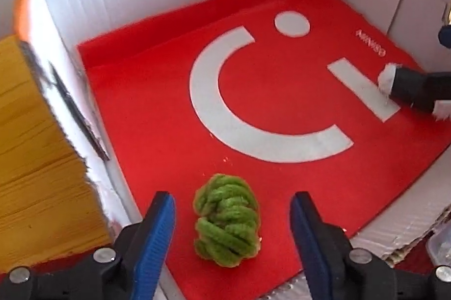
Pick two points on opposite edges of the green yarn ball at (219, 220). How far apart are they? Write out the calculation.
Real span ≈ 2.8 cm
Endpoints: (197, 221), (260, 220)
Span in the image = √((260 − 197)² + (221 − 220)²) = 63 px
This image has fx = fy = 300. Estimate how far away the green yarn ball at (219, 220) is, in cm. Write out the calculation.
Distance from the camera = focal length × real span ÷ span in the image = 300 × 2.8 ÷ 63 = 13.3 cm
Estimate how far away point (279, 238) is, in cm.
14.9
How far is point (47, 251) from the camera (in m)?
0.146
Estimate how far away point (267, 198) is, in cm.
16.5
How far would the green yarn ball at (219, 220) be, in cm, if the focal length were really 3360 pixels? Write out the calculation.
Distance from the camera = focal length × real span ÷ span in the image = 3360 × 2.8 ÷ 63 = 149.3 cm
